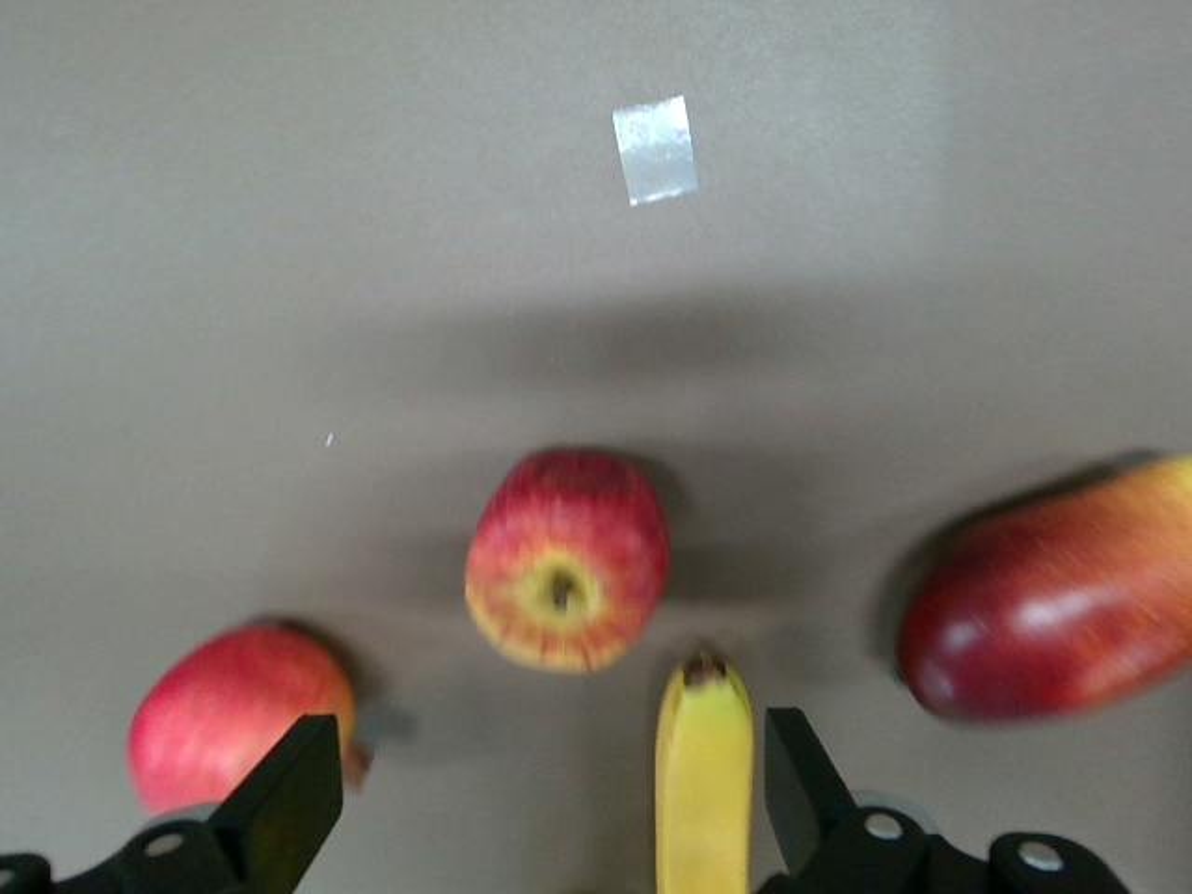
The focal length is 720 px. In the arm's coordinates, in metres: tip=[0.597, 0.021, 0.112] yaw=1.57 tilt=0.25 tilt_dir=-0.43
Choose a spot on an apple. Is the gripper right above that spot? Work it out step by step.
Apple: pixel (565, 583)
Spot straight below the gripper: (589, 592)
Offset right in the image ≈ -0.008 m
Offset up in the image ≈ 0.003 m
Image right, in the arm's axes = (cos(yaw), sin(yaw)) = (cos(1.57), sin(1.57)) = (0.001, 1.000)
Image up, in the arm's axes = (-sin(yaw), cos(yaw)) = (-1.000, 0.001)
Move = offset right × image right + offset up × image up = -0.008 × (0.001, 1.000) + 0.003 × (-1.000, 0.001) = (-0.003, -0.008) m
Target = tip + move = (0.597, 0.021) + (-0.003, -0.008) = (0.594, 0.013) m
Length of the move = √((-0.003)² + (-0.008)²) = 0.009 m
Lined up (within 0.02 m)? 0.009 < 0.02, so yes
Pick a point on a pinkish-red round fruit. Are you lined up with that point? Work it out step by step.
Pinkish-red round fruit: pixel (231, 717)
Spot straight below the gripper: (589, 592)
Offset right in the image ≈ -0.131 m
Offset up in the image ≈ -0.056 m
Image right, in the arm's axes = (cos(yaw), sin(yaw)) = (cos(1.57), sin(1.57)) = (0.001, 1.000)
Image up, in the arm's axes = (-sin(yaw), cos(yaw)) = (-1.000, 0.001)
Move = offset right × image right + offset up × image up = -0.131 × (0.001, 1.000) + (-0.056) × (-1.000, 0.001) = (0.056, -0.131) m
Target = tip + move = (0.597, 0.021) + (0.056, -0.131) = (0.653, -0.110) m
Length of the move = √(0.056² + (-0.131)²) = 0.142 m
Lined up (within 0.02 m)? 0.142 ≥ 0.02, so no
